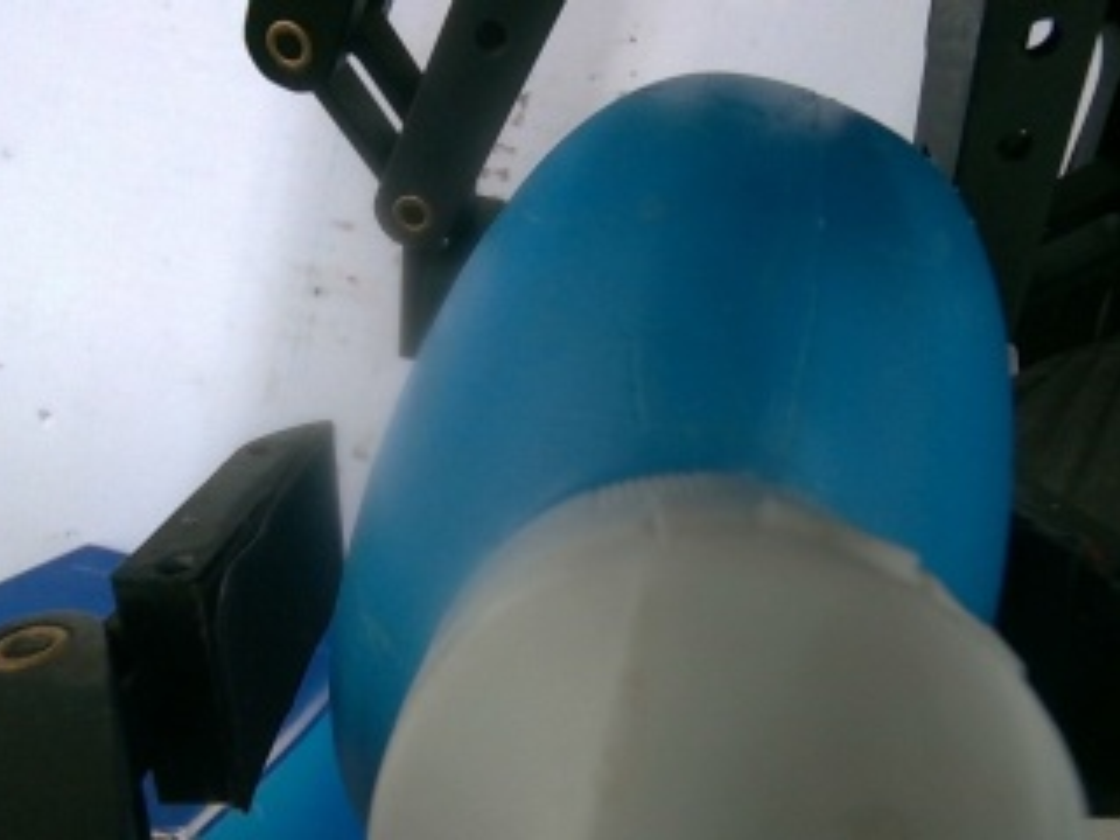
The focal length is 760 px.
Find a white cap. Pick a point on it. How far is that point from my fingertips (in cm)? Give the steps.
Where the fingertips would meet: pixel (590, 471), depth ≈ 11.4 cm
White cap: pixel (708, 673), depth ≈ 5.2 cm
Forward = object depth - fingertip depth = 5.2 - 11.4 = -6.2 cm
Right of the fingertips ≈ 0.3 cm
Down from the fingertips ≈ 1.0 cm
Distance = √(forward² + right² + down²) = √((-6.2)² + 0.3² + 1.0²) = 6.3 cm
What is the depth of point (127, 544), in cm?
35.9
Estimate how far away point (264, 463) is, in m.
0.094
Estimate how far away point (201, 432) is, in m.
0.353
